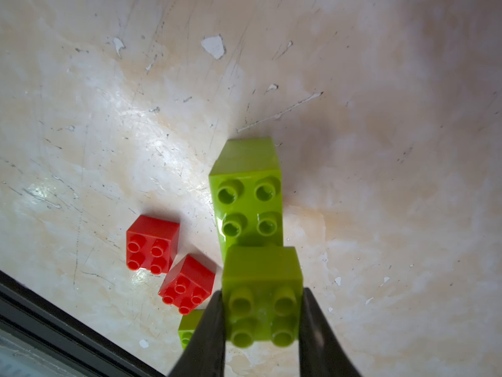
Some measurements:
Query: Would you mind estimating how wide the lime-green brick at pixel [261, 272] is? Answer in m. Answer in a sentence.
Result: The breadth of the lime-green brick at pixel [261, 272] is about 0.030 m.
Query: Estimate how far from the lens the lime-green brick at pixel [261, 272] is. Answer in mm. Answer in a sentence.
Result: The lime-green brick at pixel [261, 272] appears at a camera distance of 82 mm.
